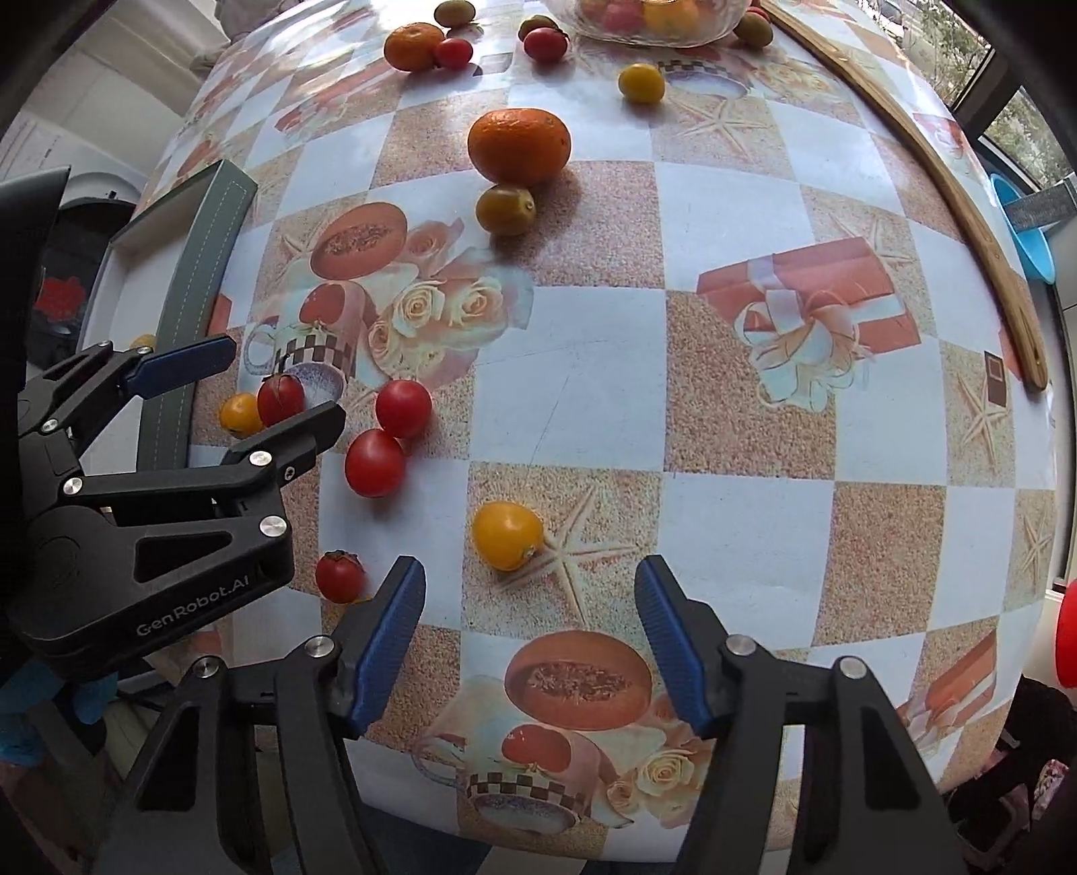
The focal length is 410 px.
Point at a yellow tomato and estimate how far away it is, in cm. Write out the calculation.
Position in the image: (505, 534)
Edge pixels: (480, 507), (530, 557)
Apparent size = √((530 - 480)² + (557 - 507)²) = 71 px
Physical size ≈ 2.2 cm
Depth = focal length · physical size / apparent size = 410 · 2.2 / 71 = 12.7 cm
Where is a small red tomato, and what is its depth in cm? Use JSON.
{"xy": [338, 575], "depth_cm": 13.5}
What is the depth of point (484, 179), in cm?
14.6
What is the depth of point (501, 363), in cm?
14.2
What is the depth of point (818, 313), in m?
0.119
